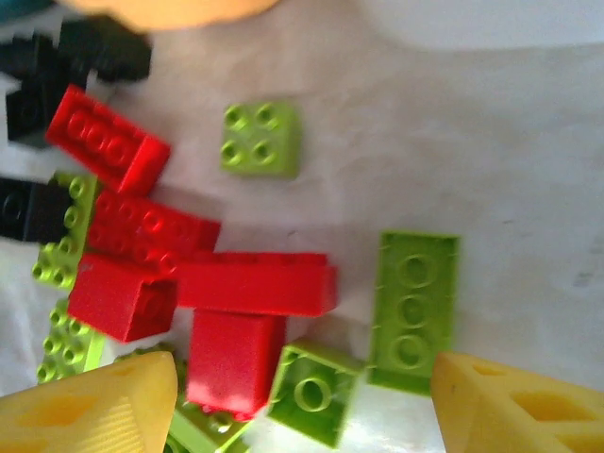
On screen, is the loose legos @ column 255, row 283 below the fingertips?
no

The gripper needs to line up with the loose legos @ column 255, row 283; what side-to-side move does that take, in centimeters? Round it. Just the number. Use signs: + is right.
-2

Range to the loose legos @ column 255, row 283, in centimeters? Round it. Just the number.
15

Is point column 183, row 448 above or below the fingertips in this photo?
below

